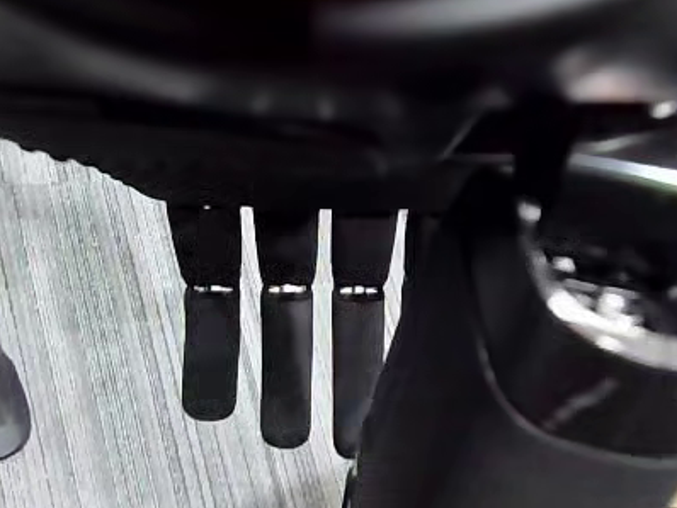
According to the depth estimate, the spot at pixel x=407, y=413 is 59 millimetres from the camera.
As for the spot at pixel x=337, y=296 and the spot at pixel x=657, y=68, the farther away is the spot at pixel x=337, y=296.
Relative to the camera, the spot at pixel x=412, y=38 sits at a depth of 47 millimetres.
